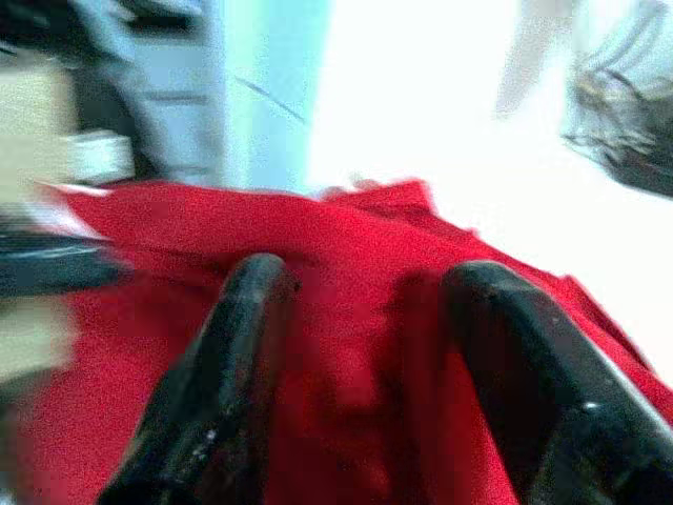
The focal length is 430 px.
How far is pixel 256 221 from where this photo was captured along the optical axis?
11.4 cm

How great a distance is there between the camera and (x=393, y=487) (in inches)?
3.69

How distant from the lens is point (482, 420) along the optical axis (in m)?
0.084

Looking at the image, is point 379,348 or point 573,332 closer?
point 573,332

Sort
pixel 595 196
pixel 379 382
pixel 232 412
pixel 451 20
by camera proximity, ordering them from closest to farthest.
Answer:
pixel 232 412 → pixel 379 382 → pixel 451 20 → pixel 595 196

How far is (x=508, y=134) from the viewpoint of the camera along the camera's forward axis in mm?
441

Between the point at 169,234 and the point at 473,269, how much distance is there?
0.277 feet

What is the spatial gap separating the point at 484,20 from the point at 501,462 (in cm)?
35.5

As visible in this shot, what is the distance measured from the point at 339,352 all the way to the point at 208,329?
4.2cm

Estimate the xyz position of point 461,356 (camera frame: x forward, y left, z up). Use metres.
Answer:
(0.093, -0.027, -0.024)

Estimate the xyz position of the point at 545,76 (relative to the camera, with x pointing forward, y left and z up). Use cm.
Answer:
(41.9, -20.7, 16.7)

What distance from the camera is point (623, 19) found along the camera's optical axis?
414 millimetres

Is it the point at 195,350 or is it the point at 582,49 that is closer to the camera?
the point at 195,350

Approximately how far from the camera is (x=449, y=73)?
354 mm

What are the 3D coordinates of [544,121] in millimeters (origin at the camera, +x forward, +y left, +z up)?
(460, -226, 135)

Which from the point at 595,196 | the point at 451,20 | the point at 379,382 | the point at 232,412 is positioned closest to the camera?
the point at 232,412

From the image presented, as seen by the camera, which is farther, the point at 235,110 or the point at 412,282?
the point at 235,110

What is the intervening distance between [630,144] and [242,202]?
21.97 inches

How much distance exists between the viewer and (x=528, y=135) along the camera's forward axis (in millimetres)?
460

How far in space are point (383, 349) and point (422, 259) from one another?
0.025m

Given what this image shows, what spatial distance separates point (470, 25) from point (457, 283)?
0.312 metres

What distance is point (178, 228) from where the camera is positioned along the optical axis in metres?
0.122

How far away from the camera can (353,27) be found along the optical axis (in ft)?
0.951
